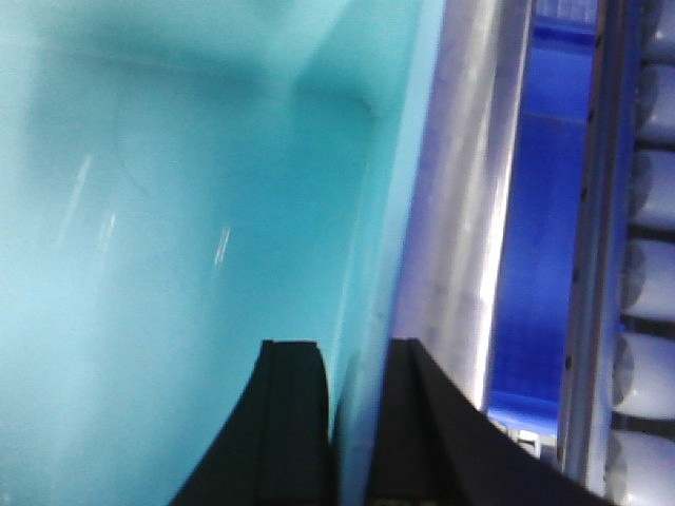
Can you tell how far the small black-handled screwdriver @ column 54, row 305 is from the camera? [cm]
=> I can't find the small black-handled screwdriver in this picture.
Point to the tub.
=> column 190, row 211
